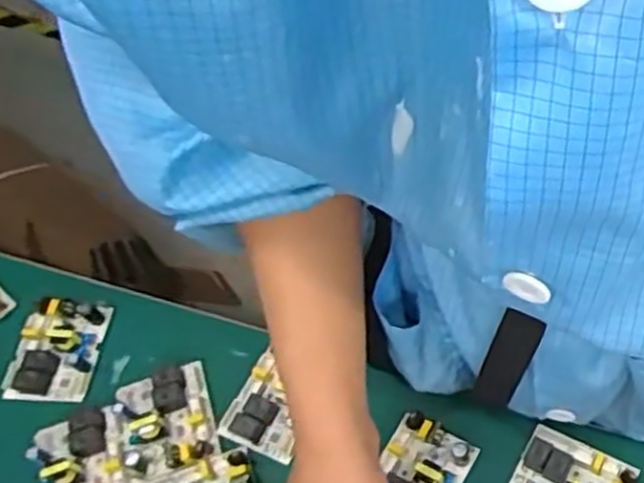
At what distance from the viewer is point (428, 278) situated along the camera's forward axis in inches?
17.04

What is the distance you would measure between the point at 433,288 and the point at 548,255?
177 mm

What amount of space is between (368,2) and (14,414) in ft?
1.667

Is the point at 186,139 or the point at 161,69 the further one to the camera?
the point at 186,139

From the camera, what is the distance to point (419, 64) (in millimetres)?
282

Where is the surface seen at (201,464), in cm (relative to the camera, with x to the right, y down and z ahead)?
(-8.0, 16.0, 56.5)

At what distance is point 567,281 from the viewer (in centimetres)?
26.7

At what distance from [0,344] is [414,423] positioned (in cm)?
34.7

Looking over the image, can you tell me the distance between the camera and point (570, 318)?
28.8 centimetres

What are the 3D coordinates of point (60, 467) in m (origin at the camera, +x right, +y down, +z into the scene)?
(-0.176, 0.162, 0.585)

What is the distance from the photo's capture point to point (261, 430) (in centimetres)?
57.4

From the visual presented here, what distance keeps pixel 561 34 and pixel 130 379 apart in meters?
0.521

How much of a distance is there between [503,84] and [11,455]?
551 millimetres

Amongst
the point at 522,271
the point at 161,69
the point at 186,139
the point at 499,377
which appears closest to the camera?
the point at 161,69

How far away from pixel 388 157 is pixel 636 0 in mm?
171

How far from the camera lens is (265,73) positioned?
257 mm

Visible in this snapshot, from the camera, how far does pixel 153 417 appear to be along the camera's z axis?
1.924 ft

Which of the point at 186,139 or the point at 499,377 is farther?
the point at 499,377

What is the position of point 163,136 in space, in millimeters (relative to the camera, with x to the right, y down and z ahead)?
(-66, -46, 368)

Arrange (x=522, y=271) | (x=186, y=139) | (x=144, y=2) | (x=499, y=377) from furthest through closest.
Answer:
(x=499, y=377)
(x=186, y=139)
(x=522, y=271)
(x=144, y=2)

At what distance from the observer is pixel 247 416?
1.889 feet

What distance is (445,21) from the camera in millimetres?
256
